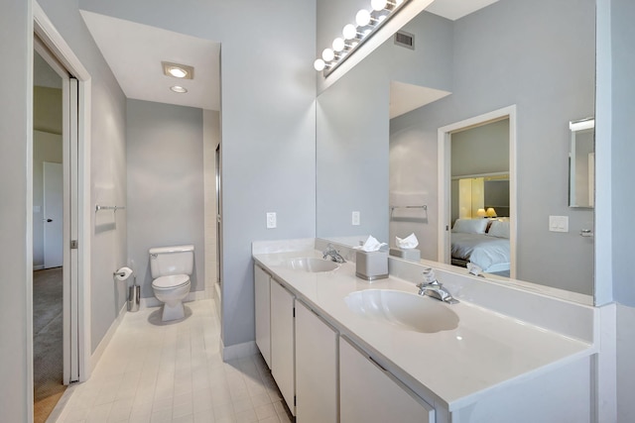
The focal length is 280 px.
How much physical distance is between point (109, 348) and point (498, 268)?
9.08 ft

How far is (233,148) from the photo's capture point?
206 cm

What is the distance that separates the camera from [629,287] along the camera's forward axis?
0.78 metres

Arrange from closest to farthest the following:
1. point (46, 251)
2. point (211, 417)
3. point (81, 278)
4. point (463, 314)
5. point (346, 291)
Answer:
point (463, 314)
point (346, 291)
point (211, 417)
point (81, 278)
point (46, 251)

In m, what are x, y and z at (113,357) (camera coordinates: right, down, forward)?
(-1.54, 1.10, 2.11)

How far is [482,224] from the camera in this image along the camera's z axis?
42.6 inches

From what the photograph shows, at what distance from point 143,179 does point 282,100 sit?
6.50 ft

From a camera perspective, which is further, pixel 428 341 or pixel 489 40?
pixel 489 40

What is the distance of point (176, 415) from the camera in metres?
1.54

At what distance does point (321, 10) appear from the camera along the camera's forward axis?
221cm

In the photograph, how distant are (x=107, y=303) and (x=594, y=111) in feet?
10.2

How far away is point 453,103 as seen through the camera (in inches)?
46.8

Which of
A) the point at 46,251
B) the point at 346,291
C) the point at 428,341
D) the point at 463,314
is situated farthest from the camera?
the point at 46,251

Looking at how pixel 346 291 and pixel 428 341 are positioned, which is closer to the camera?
pixel 428 341

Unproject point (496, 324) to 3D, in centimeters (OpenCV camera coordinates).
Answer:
(57, 36, 89)

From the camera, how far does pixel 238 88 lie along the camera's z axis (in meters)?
2.08

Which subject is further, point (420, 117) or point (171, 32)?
point (171, 32)

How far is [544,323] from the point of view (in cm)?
85

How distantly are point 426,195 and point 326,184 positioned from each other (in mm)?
999

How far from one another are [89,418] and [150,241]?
195 cm

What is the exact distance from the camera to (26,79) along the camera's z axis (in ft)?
3.71

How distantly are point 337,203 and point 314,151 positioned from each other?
1.69 ft

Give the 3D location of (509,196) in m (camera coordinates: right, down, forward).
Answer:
(0.67, -0.05, 0.98)
